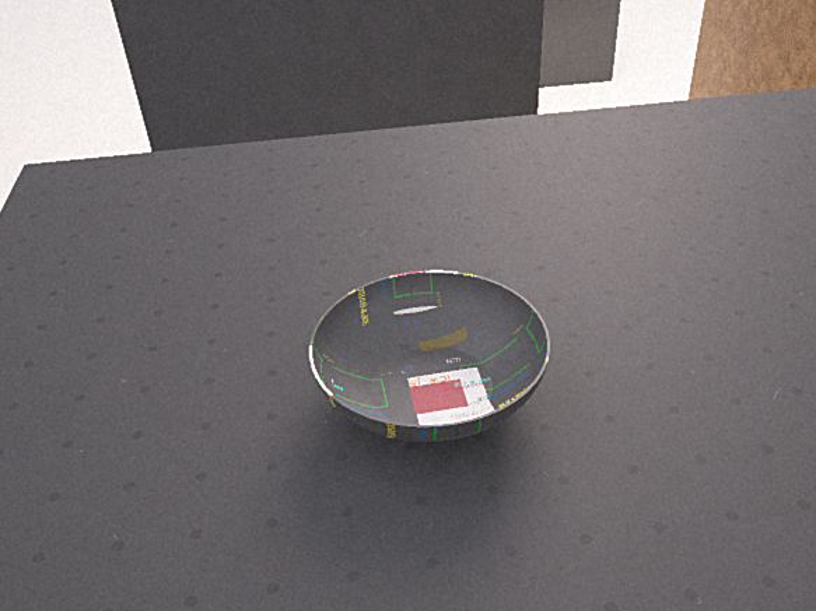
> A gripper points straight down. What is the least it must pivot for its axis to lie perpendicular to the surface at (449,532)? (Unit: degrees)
Roughly 0 degrees.
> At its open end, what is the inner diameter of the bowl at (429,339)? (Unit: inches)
Roughly 5 inches.
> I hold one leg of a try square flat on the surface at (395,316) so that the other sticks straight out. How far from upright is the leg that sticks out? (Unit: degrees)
Roughly 44 degrees.
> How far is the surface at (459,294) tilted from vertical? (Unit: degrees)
Roughly 29 degrees.
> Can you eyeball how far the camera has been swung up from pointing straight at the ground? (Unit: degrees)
Roughly 52 degrees.
